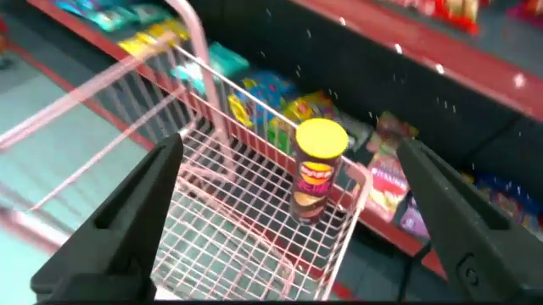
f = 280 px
- Estimate how far from the lens the surface at (x=498, y=44) is.
- 14.8 in
- Please report the distance between the lens and the surface at (x=36, y=148).
- 49.4 in
- closer one? the surface at (x=395, y=263) / the surface at (x=343, y=66)
- the surface at (x=343, y=66)
- Work out how far the surface at (x=445, y=206) is from the camera's viewpoint.
- 3.8 in
- distance from camera to the surface at (x=385, y=260)?
- 40.4 in
- please estimate depth for the surface at (x=104, y=239)
- 3.0 in
